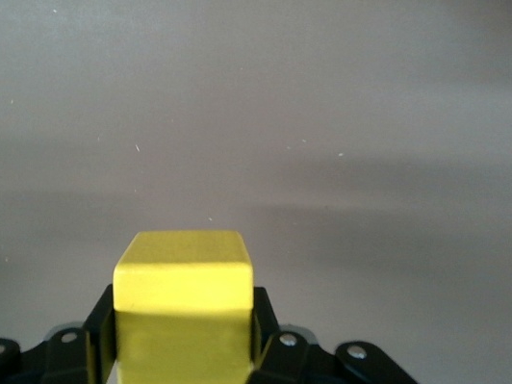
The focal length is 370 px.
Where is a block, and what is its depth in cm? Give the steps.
Pixel: (184, 314)
Endpoints: (115, 313), (252, 311)
Size in pixels = sqrt((252 - 115)^2 + (313 - 311)^2) = 137 px
Physical size ≈ 4.9 cm
Distance from the camera = focal length * physical size / size in pixels = 370 * 4.9 / 137 = 13.2 cm
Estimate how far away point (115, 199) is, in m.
0.373
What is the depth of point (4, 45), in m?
0.346
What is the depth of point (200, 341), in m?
0.132
